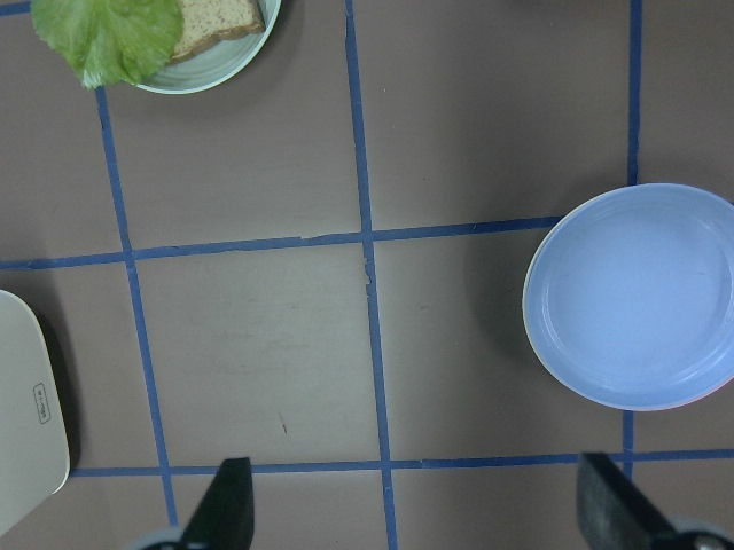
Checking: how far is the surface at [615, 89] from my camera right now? 46.3 centimeters
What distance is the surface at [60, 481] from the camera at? 56.5 centimeters
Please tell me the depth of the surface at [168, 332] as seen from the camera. 55.1 centimeters
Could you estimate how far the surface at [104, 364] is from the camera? 56.6 centimeters
